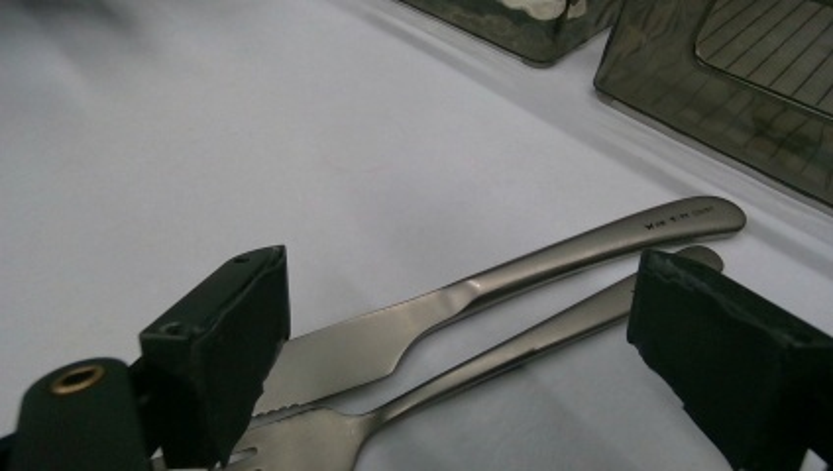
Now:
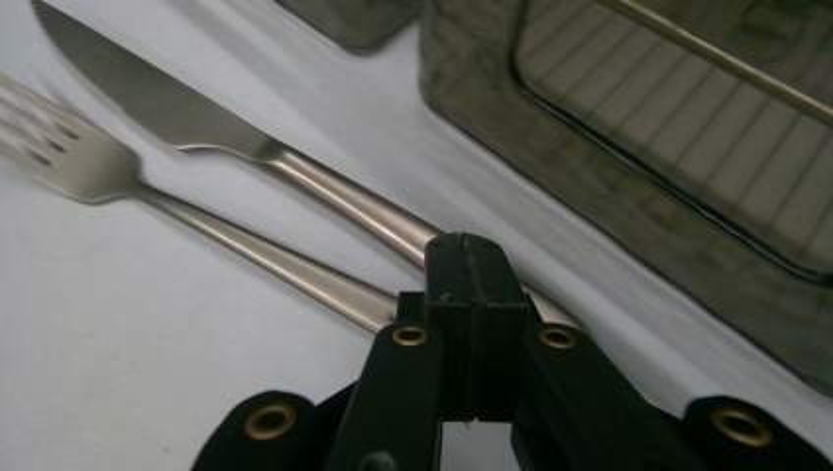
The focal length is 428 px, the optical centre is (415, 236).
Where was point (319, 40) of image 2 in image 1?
[506, 57]
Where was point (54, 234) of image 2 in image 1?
[343, 158]
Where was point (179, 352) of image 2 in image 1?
[451, 227]
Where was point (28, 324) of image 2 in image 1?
[338, 207]
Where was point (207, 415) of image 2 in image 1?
[481, 263]
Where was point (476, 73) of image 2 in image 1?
[657, 57]
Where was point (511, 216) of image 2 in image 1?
[676, 161]
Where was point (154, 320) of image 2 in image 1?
[428, 208]
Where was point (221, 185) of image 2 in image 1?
[456, 135]
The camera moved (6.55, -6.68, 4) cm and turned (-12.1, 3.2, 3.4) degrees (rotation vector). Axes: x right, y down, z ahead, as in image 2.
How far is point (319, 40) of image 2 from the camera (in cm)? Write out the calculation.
In image 1: (506, 57)
Lens distortion: small
Corrected for the turn = (506, 57) rotated by (12.1, -3.2, -3.4) degrees = (476, -64)
Parallax in x = 476 − 319 = 157 px
Pixels from centre = 476 − 415 = 61 px
Depth = (focal length × move right − pixels from centre × move ahead) / parallax = (428 × 6.55 − 61 × 4) / 157 = (2803.4 − 244) / 157 = 2559.4 / 157 = 16.3 cm
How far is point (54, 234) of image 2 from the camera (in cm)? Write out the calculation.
In image 1: (343, 158)
Lens distortion: small
Corrected for the turn = (343, 158) rotated by (12.1, -3.2, -3.4) degrees = (305, 63)
Parallax in x = 305 − 54 = 251 px
Pixels from centre = 305 − 415 = -110 px
Depth = (focal length × move right − pixels from centre × move ahead) / parallax = (428 × 6.55 − (-110) × 4) / 251 = (2803.4 − (-440)) / 251 = 3243.4 / 251 = 12.9 cm
